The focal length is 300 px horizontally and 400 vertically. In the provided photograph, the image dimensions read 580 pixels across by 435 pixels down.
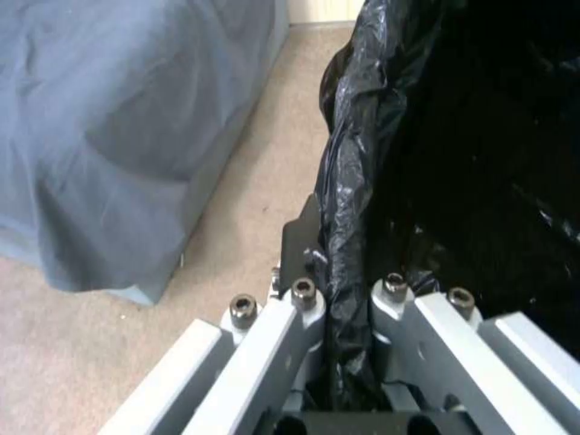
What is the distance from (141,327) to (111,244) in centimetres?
18.8

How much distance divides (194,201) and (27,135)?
263mm

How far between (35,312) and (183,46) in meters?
0.504

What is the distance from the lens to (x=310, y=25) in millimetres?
918

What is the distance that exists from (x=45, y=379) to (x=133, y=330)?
0.161 m

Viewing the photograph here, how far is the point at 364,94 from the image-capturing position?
107mm

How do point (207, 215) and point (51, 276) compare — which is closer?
point (51, 276)

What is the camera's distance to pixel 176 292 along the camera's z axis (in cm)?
54.0

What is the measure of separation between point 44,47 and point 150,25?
0.166 meters

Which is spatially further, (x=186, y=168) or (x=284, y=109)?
(x=284, y=109)

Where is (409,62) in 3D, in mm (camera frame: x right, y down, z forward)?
(49, -49, 123)

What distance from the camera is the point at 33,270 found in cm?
64.6

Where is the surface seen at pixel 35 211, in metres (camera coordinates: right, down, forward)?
(-0.281, -0.007, 0.321)

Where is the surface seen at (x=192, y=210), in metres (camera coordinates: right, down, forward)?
(-0.189, -0.014, 0.565)

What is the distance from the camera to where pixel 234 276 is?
1.735 ft

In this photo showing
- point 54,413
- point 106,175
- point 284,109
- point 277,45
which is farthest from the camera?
point 277,45

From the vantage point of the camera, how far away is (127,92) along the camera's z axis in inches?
14.59

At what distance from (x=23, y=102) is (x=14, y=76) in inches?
3.14

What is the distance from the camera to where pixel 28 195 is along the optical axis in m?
0.331

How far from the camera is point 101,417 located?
45.6cm

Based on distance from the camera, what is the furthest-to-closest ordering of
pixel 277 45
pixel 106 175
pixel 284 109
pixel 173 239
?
pixel 277 45 → pixel 284 109 → pixel 173 239 → pixel 106 175

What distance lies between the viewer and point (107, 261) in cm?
38.6

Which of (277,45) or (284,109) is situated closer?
(284,109)
